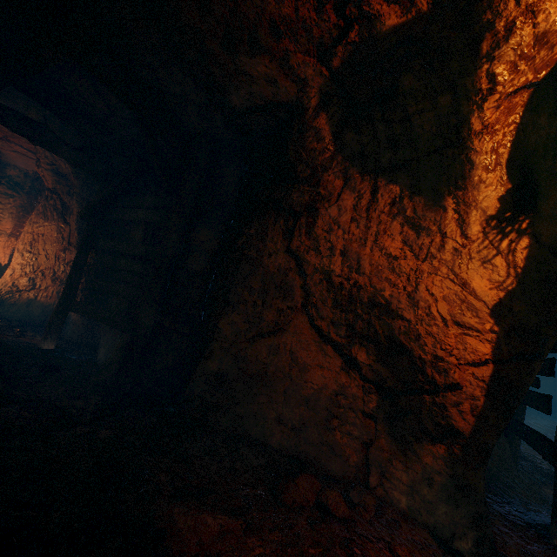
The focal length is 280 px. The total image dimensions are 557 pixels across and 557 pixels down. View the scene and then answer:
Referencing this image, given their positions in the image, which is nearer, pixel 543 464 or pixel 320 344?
pixel 320 344

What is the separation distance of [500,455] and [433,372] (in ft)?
11.3

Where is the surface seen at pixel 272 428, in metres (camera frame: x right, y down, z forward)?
(-0.07, 1.88, 3.48)

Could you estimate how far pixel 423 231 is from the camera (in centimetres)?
320

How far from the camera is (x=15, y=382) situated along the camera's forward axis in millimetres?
3639

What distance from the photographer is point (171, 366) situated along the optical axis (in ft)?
14.6

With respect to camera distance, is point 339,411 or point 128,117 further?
point 128,117

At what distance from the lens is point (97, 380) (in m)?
4.19

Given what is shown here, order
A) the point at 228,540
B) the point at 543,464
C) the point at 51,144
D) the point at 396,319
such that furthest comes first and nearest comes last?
the point at 543,464 → the point at 51,144 → the point at 396,319 → the point at 228,540

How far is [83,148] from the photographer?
5.72 m

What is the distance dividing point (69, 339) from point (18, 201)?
20.5 ft

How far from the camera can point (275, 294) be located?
13.1ft

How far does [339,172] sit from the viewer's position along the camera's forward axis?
3.89 meters

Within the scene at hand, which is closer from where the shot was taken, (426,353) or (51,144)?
(426,353)

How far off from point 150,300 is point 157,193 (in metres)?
2.57

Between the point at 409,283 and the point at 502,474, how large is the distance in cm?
403

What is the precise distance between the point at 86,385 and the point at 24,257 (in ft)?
19.6

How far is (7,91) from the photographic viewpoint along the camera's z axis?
536 centimetres

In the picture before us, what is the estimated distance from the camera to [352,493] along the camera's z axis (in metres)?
2.97

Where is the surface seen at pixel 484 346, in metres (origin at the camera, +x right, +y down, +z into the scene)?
(2.05, 0.68, 2.77)

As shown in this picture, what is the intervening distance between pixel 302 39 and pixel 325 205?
1.81 metres

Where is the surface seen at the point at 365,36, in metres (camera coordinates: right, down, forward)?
(0.86, -2.40, 2.77)

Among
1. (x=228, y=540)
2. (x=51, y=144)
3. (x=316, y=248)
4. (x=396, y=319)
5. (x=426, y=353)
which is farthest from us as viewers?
(x=51, y=144)
